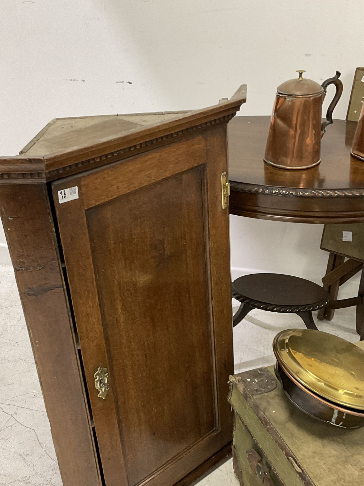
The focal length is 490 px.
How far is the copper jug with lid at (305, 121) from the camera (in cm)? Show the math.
Edge pixels: (303, 70), (282, 168)
True span ≈ 28.5 cm
Span in pixels = √((303 − 282)² + (168 − 70)²) = 100 px
Depth = focal length × true span / span in pixels = 490 × 28.5 / 100 = 139.7 cm
